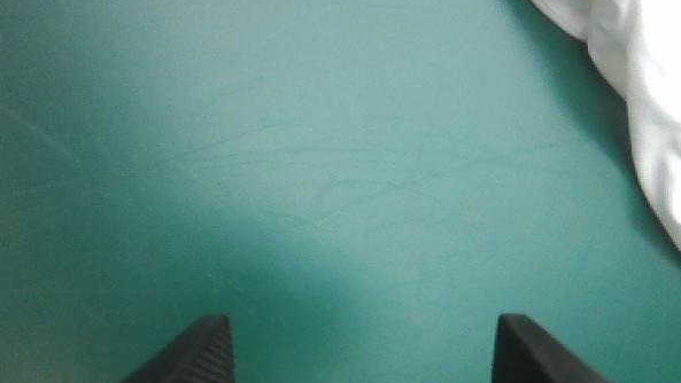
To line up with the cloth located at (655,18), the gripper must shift right.
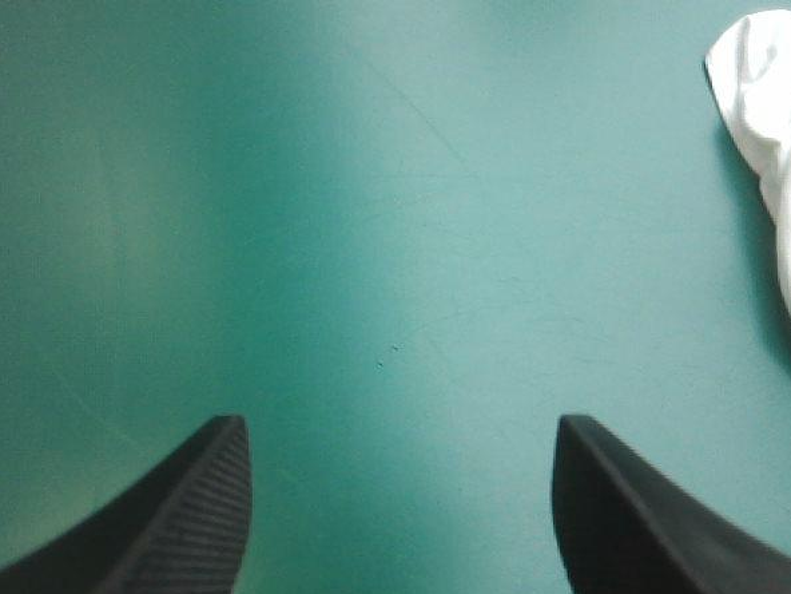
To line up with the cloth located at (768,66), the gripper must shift right.
